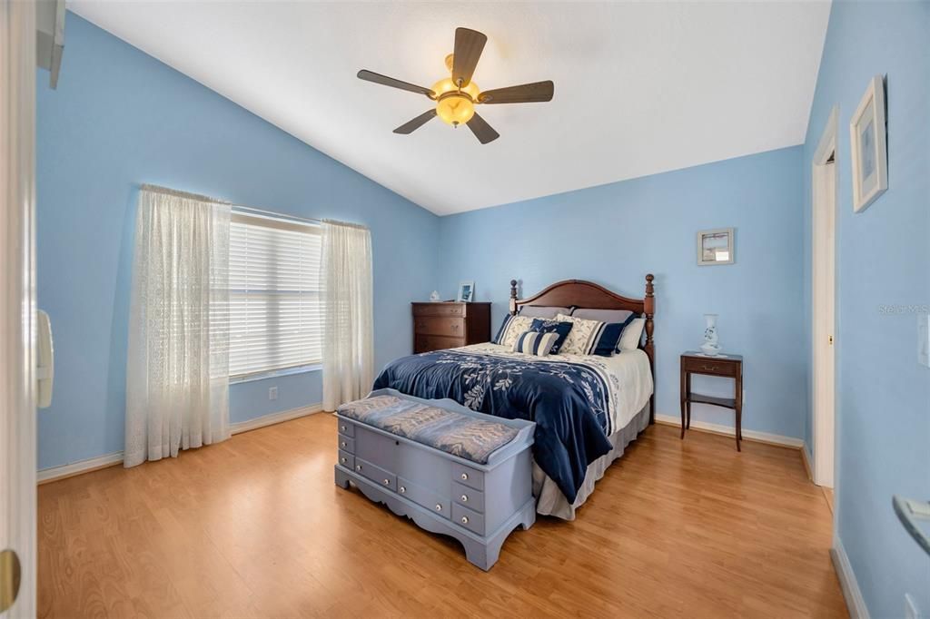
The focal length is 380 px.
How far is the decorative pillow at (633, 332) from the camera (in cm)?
354.8
